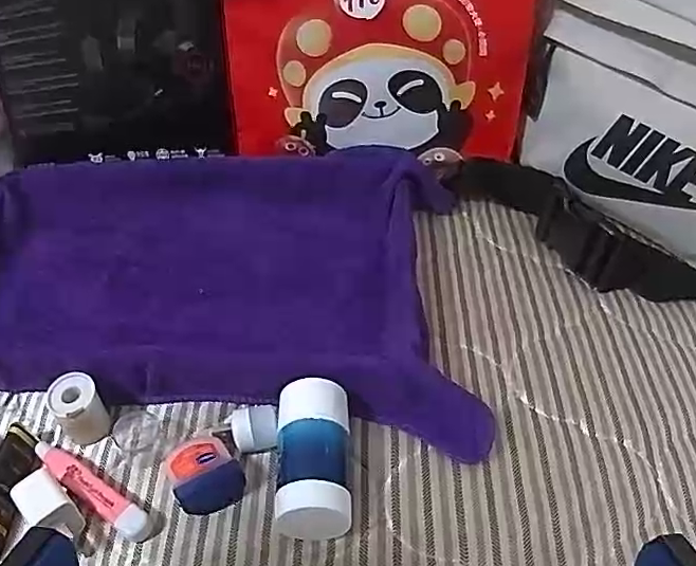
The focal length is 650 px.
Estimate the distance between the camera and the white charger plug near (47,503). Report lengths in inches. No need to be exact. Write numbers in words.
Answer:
eleven inches
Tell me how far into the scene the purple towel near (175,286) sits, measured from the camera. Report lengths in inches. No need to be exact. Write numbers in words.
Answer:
seventeen inches
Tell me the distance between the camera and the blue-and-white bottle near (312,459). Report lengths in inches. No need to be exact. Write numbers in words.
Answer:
twelve inches
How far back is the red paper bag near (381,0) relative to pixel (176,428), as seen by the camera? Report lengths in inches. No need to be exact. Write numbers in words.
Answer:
four inches
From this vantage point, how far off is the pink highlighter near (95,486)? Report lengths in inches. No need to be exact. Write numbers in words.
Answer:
twelve inches
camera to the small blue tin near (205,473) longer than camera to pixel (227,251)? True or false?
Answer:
false
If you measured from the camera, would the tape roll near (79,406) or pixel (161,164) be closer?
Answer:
the tape roll near (79,406)
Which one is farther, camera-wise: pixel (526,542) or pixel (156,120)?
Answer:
pixel (156,120)
